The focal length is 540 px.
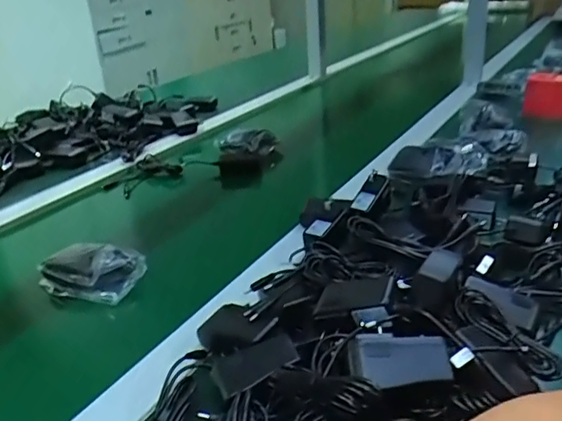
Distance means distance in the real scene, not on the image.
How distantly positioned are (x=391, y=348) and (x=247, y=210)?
2.010 ft

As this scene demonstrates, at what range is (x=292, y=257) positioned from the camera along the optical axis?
0.586 metres

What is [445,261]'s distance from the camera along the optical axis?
476mm

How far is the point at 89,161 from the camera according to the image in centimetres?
103.1

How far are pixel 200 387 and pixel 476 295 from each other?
0.247m

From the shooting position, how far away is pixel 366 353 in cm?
38.6

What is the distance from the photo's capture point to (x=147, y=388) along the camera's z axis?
48.0 centimetres

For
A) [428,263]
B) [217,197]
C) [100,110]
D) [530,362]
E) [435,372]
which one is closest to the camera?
[435,372]

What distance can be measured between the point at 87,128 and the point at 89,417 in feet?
2.537

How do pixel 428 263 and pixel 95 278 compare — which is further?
pixel 95 278

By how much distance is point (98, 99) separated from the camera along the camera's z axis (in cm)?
115.5

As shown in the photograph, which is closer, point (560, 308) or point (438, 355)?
point (438, 355)

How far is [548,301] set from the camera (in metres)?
0.518

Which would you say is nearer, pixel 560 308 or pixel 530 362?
pixel 530 362

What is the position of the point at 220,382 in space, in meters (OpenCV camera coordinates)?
(-0.049, 0.139, 0.439)

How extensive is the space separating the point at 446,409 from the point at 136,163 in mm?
766

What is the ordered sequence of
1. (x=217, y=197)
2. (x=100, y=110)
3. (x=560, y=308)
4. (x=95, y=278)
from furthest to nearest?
(x=100, y=110)
(x=217, y=197)
(x=95, y=278)
(x=560, y=308)

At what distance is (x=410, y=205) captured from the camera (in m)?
0.703

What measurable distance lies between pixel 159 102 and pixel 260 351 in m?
0.985

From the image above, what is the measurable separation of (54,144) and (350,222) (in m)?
0.719

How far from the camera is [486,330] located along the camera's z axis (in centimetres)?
44.9

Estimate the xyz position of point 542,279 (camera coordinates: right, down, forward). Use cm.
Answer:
(26.5, 7.0, 55.0)

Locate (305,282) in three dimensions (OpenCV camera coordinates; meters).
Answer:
(0.024, 0.069, 0.518)
